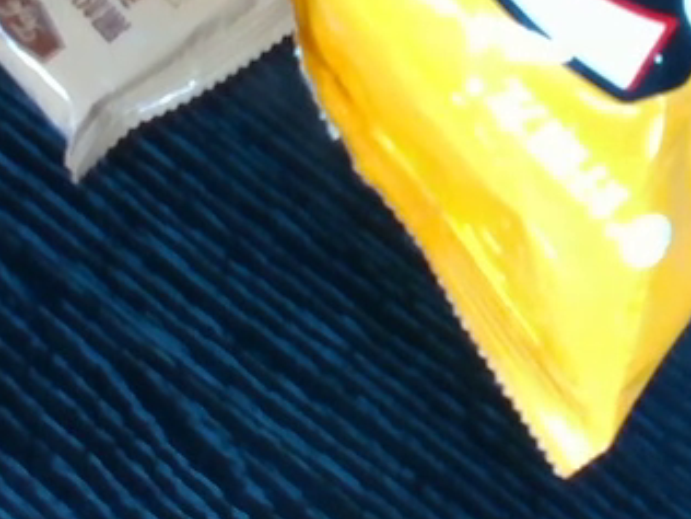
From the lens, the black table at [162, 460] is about 27.3 cm away.
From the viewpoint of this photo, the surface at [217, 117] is 28.5 cm away.
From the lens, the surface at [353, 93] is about 24.4 cm away.
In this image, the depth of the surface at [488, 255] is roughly 24.3 cm.
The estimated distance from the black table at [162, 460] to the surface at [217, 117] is 7.2 cm.
